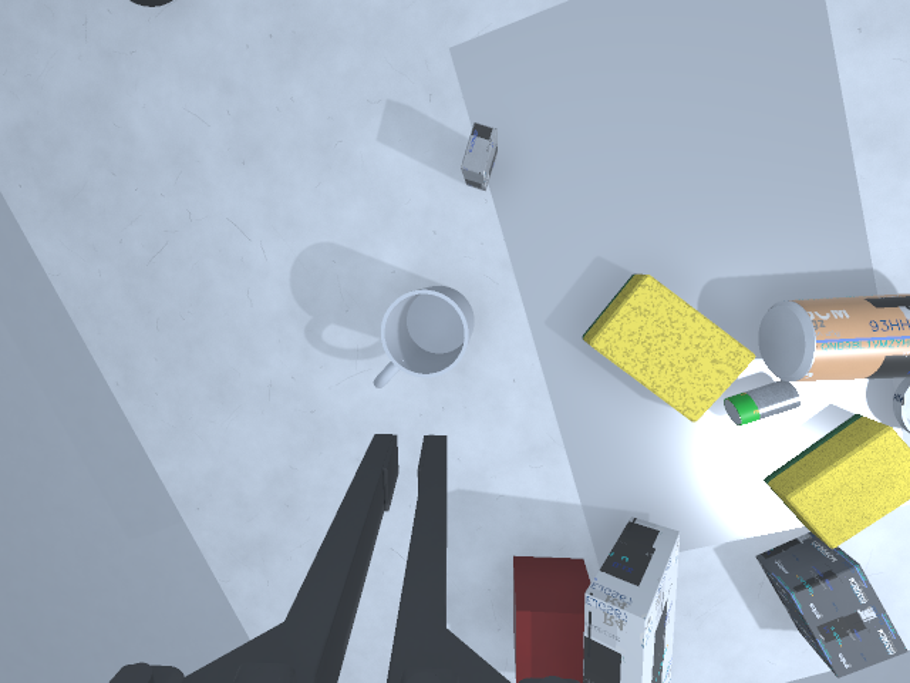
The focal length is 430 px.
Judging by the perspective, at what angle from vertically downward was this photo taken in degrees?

11°

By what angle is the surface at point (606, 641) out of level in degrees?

32°

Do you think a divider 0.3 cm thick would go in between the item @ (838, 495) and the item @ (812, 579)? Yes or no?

yes

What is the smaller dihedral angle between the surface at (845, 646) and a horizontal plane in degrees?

0°

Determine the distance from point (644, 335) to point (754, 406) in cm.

11.7 cm

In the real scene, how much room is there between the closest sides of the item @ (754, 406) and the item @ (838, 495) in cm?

4.7 cm

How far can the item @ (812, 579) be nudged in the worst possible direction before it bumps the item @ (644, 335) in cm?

16.7 cm

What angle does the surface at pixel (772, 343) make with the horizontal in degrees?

90°

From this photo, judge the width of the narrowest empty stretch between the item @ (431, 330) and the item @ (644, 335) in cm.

10.0 cm

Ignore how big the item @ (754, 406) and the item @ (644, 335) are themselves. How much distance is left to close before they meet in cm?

1.9 cm

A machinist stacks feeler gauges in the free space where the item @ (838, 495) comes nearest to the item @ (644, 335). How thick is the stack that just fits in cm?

10.3 cm

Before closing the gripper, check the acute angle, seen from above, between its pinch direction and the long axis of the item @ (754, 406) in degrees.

23°

